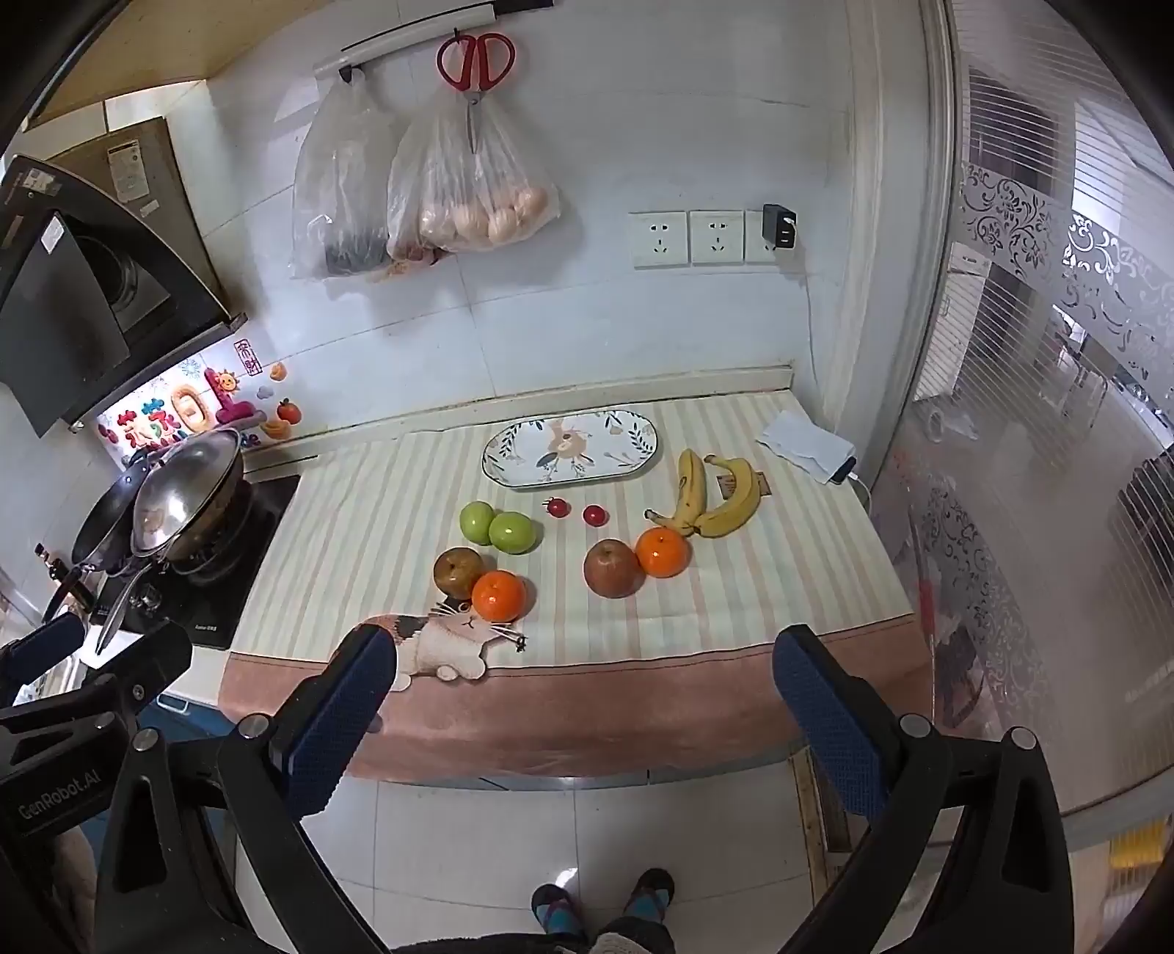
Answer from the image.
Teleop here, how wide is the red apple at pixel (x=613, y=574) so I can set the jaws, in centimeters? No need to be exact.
About 6 cm.
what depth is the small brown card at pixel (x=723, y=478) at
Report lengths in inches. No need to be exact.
About 26 in.
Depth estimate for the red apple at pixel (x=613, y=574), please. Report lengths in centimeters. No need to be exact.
About 51 cm.
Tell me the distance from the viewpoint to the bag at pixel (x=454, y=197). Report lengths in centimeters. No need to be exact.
About 47 cm.
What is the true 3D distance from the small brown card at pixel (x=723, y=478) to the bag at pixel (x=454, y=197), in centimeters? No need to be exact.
About 55 cm.
